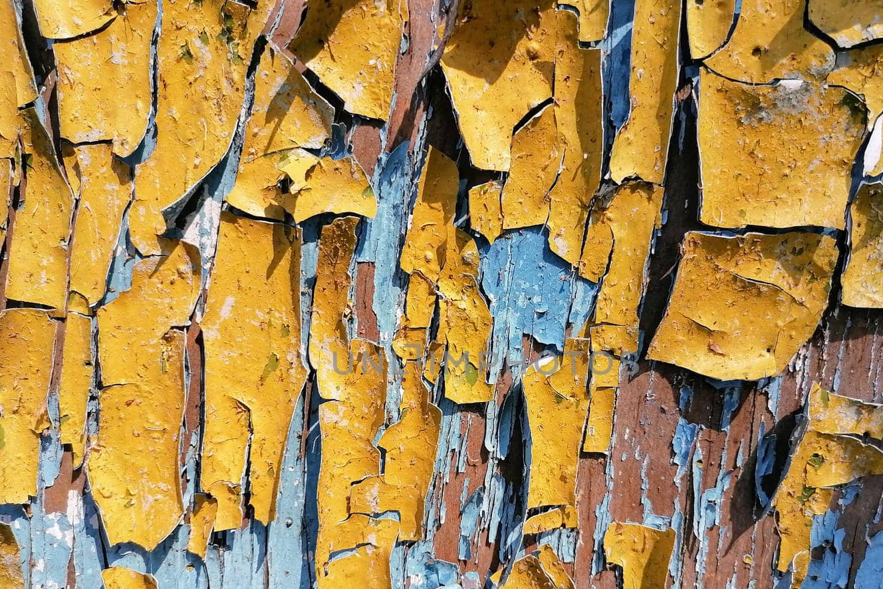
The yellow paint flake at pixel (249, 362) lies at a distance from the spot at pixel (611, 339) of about 71mm.
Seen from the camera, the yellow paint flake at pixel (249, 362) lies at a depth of 135mm.
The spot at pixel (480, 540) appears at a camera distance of 146mm.
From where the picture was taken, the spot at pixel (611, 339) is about 143mm away.
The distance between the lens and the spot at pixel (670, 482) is 147mm.
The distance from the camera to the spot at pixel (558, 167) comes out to 138mm.
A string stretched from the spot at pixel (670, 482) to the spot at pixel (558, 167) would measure 68mm.
